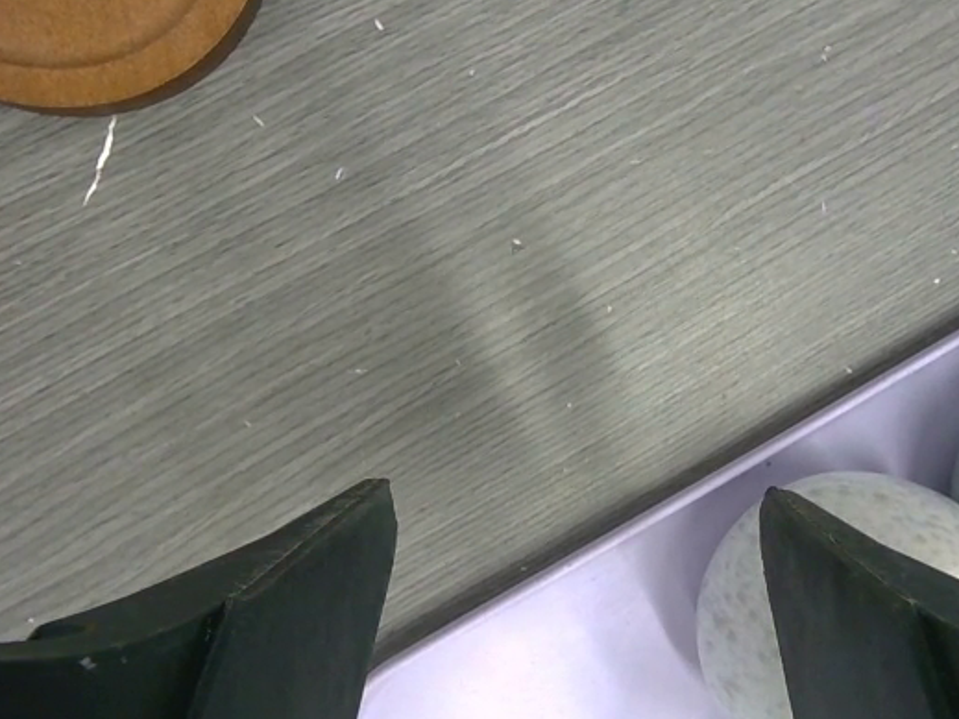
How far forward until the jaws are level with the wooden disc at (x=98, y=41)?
10.5 cm

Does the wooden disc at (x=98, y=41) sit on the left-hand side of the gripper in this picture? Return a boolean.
true

